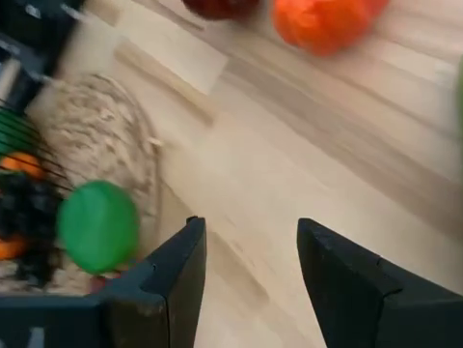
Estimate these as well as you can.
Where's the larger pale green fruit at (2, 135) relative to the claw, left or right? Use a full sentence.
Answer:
In this image, the larger pale green fruit at (2, 135) sits on the gripper's left.
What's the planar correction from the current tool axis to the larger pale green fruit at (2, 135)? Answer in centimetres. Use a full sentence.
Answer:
In the gripper's frame, pointing the fingers straight at the larger pale green fruit at (2, 135) calls for a shift of 30.8 cm to the left and 3.8 cm down.
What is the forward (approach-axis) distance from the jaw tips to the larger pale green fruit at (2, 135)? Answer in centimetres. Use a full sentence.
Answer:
The gripper's remaining advance to be level with the larger pale green fruit at (2, 135) is 30.8 cm.
